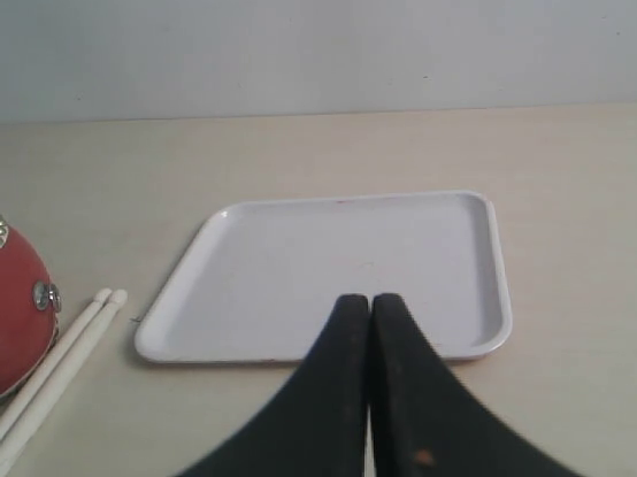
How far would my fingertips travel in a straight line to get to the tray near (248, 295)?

~335 millimeters

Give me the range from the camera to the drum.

~396 millimeters

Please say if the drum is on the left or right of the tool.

Left

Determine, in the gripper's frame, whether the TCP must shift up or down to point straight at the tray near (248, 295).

Down

